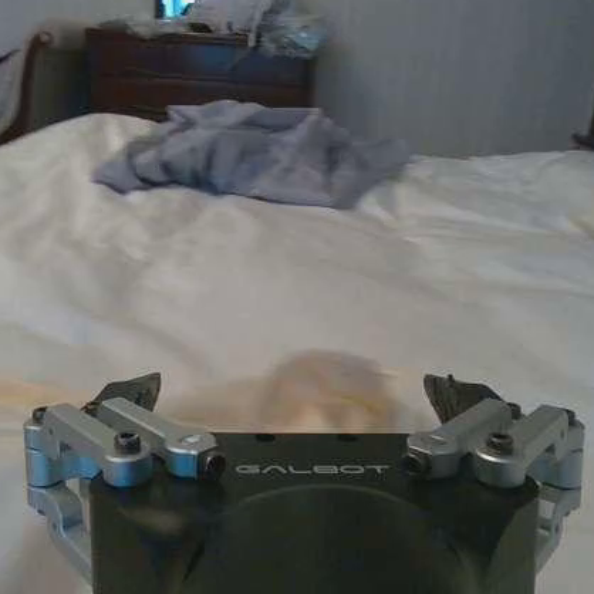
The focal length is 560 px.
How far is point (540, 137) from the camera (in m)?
3.20
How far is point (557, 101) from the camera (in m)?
3.13
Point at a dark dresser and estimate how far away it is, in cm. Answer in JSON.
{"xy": [141, 76], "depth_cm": 284.2}
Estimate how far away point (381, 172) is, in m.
1.08
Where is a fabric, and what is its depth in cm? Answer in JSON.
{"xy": [220, 147], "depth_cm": 85.5}
